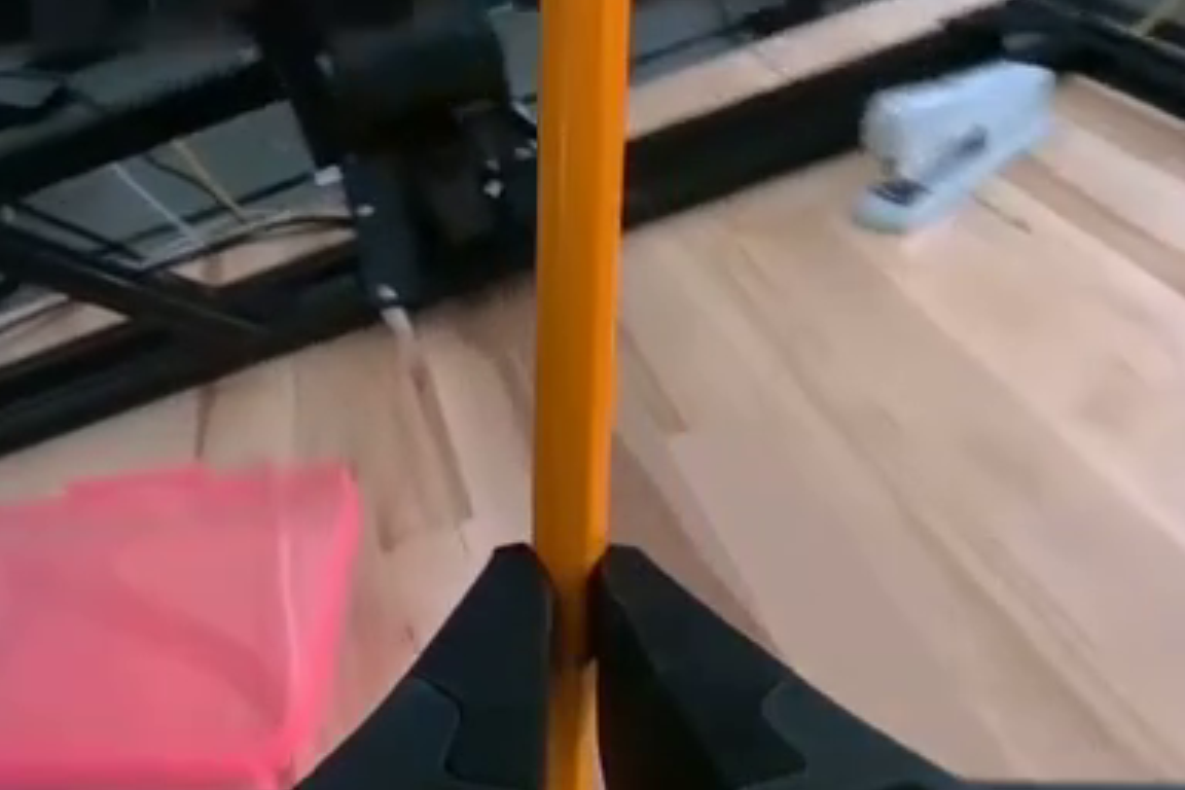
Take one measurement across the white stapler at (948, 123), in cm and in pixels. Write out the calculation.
Real size: about 5.9 cm
Edge pixels: (938, 81), (967, 194)
Size in the image = sqrt((967 - 938)^2 + (194 - 81)^2) = 117 px
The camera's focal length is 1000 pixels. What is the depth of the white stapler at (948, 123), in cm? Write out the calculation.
Distance = focal length * real size / size in the image = 1000 * 5.9 / 117 = 50.4 cm
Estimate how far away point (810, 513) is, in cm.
38.4
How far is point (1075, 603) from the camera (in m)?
0.33
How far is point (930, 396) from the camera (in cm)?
41.4
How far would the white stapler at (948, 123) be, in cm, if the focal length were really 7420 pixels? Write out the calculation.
Distance = focal length * real size / size in the image = 7420 * 5.9 / 117 = 374.2 cm
